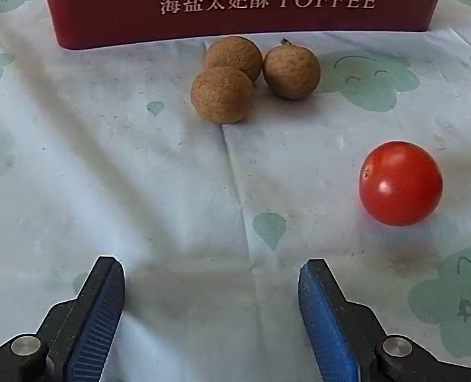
<question>Answer this for the image: the tomato @ (x=399, y=182) closer to the camera than the red toffee tin @ (x=241, y=10)?
A) No B) Yes</question>
<answer>B)</answer>
<question>In this picture, how far from the camera is the spot at pixel (x=99, y=91)?
A) 10.4 cm B) 17.6 cm</question>
<answer>B)</answer>
<question>Depth of the spot at pixel (x=411, y=187) from the viewer?
A) 8.8 cm B) 12.8 cm</question>
<answer>B)</answer>
<question>What's the camera's distance to the spot at pixel (x=17, y=368)?
A) 6.7 cm B) 3.9 cm C) 11.5 cm D) 2.3 cm</question>
<answer>A)</answer>
<question>the depth at the spot at pixel (x=83, y=319)?
A) 15.4 cm B) 8.7 cm</question>
<answer>B)</answer>
